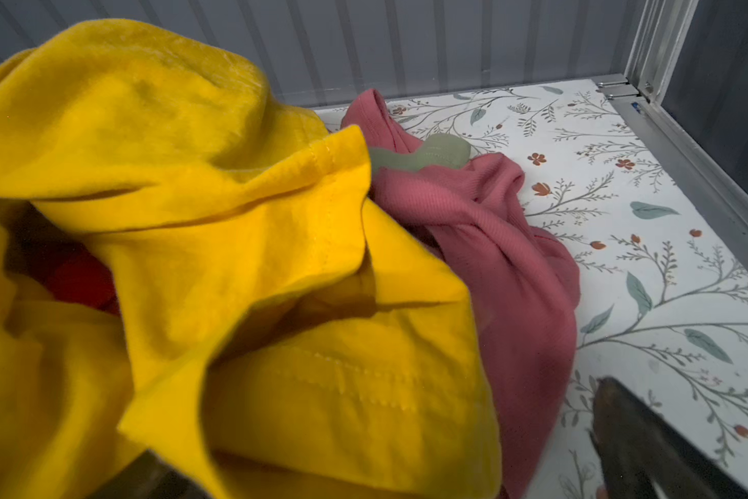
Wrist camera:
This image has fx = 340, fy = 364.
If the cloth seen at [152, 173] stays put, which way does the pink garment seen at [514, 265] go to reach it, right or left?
left
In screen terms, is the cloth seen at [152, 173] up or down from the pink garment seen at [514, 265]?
up
